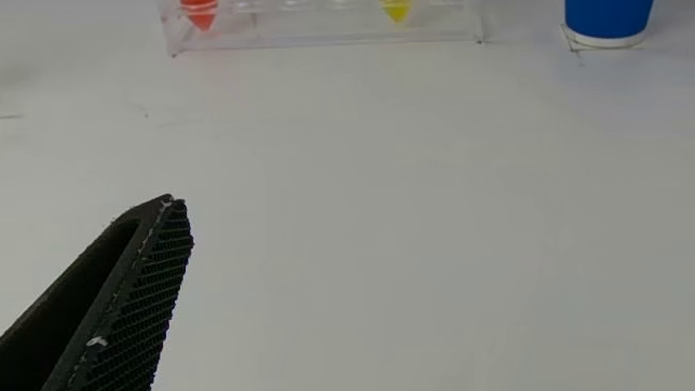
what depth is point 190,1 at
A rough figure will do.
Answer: It's roughly 53 centimetres from the lens.
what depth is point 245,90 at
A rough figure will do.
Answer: It's roughly 49 centimetres from the lens.
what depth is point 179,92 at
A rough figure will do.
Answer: It's roughly 49 centimetres from the lens.
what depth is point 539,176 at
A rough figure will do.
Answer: It's roughly 37 centimetres from the lens.
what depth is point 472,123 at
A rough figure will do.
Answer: It's roughly 43 centimetres from the lens.
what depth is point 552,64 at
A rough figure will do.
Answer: It's roughly 48 centimetres from the lens.
